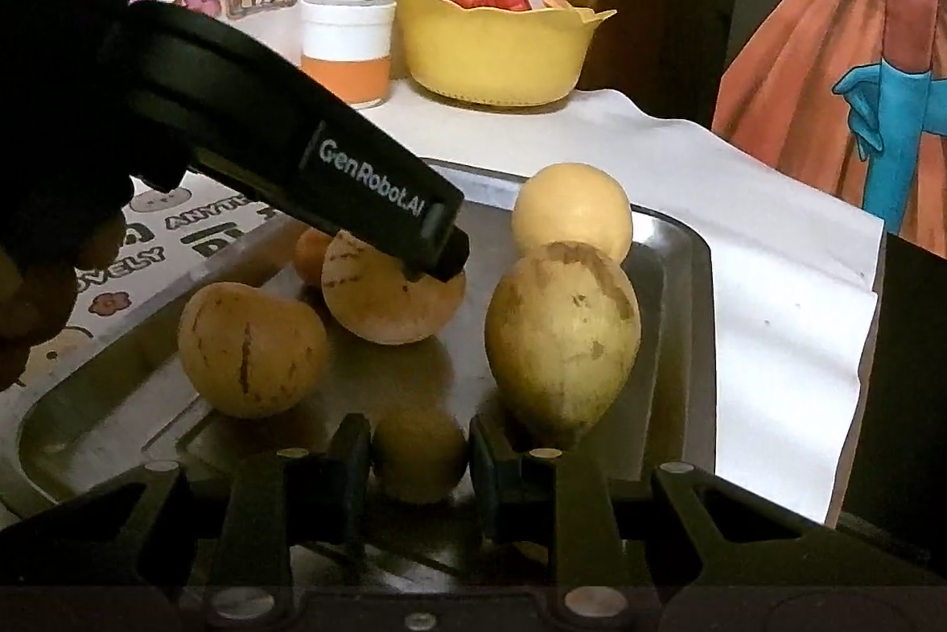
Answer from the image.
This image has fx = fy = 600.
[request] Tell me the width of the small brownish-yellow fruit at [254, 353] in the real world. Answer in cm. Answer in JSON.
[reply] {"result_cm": 5}
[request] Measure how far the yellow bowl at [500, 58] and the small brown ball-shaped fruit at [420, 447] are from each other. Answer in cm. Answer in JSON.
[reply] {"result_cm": 42}
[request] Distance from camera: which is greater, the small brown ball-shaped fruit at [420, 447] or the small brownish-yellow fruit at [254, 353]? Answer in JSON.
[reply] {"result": "small brownish-yellow fruit"}
